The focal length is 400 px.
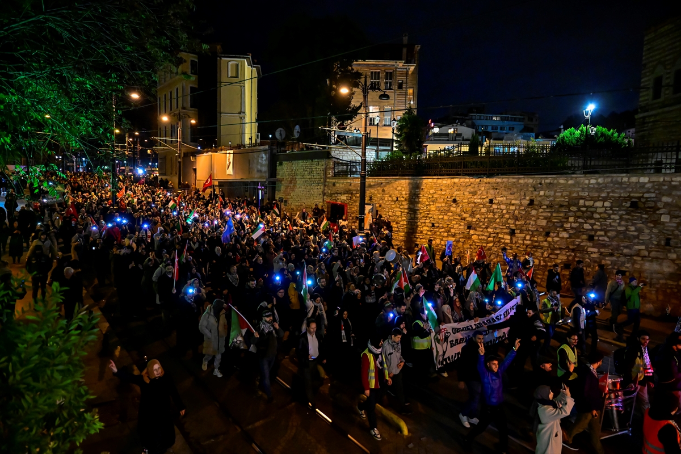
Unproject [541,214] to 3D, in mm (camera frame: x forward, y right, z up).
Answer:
(14406, 7215, 458)

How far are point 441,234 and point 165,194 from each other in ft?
59.4

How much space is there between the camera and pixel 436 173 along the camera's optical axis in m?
18.4

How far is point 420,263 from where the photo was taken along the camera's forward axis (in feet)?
39.7

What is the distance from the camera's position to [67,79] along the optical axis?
19.7 feet

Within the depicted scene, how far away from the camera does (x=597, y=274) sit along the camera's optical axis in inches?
442

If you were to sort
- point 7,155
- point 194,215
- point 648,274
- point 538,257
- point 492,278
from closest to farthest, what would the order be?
point 7,155
point 492,278
point 648,274
point 538,257
point 194,215

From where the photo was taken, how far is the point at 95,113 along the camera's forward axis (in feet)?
23.5

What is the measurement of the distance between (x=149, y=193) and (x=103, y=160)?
21.9 metres

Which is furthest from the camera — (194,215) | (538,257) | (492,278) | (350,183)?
(350,183)

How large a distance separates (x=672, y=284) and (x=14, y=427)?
48.2ft

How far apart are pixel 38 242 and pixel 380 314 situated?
8.12 metres

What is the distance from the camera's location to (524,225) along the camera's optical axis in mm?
14938

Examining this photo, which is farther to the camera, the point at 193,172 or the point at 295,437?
the point at 193,172

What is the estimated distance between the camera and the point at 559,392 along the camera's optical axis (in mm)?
4691

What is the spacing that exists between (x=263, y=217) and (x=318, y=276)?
1151 centimetres

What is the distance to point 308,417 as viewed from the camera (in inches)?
236

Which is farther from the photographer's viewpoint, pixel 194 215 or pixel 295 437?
pixel 194 215

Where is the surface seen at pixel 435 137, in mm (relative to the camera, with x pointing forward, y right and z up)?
(49094, 11617, 10923)

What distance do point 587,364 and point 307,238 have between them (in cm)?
1084

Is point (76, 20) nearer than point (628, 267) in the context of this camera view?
Yes

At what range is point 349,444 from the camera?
537cm

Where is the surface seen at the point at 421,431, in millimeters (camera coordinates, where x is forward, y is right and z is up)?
(5734, 1154, -2912)
